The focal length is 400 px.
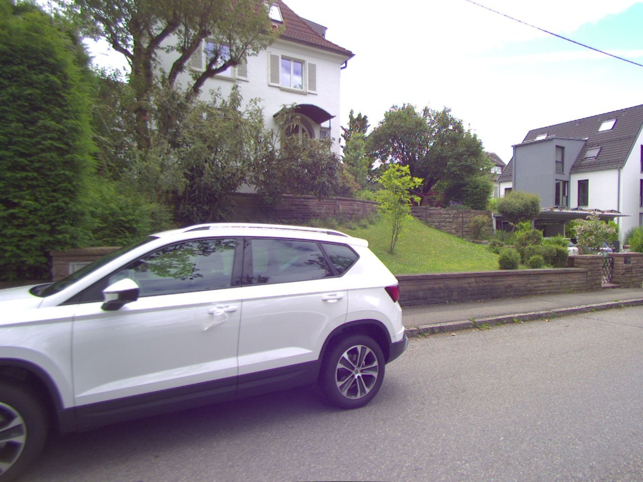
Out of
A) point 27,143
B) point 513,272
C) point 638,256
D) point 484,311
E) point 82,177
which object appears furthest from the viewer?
point 638,256

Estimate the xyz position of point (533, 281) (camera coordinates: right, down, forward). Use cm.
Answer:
(570, 104, 1029)

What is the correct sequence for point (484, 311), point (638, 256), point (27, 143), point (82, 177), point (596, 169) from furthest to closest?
point (596, 169)
point (638, 256)
point (484, 311)
point (82, 177)
point (27, 143)

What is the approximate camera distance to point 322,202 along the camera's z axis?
12.7 m

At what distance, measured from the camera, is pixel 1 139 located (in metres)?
5.25

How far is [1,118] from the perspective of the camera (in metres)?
5.19

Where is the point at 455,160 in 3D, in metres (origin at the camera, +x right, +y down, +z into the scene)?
(5.79, -3.36, 16.82)

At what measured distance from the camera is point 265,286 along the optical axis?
10.7 feet

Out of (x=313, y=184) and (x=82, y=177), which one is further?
(x=313, y=184)

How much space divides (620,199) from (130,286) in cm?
3970

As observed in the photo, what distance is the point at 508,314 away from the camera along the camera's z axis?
747 centimetres

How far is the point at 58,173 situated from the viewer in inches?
217

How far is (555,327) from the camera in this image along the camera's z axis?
6778 mm

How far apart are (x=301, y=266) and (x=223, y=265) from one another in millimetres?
638

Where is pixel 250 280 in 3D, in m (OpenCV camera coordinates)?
(-0.56, 0.30, 3.17)

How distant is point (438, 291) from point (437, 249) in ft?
11.4

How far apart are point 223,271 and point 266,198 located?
785cm

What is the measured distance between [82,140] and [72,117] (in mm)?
355

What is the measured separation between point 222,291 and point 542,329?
5991 mm

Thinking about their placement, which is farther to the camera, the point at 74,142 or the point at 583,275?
the point at 583,275

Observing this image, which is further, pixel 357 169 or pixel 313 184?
pixel 357 169

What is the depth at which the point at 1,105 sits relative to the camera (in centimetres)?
514

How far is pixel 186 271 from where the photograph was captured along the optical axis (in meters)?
4.42
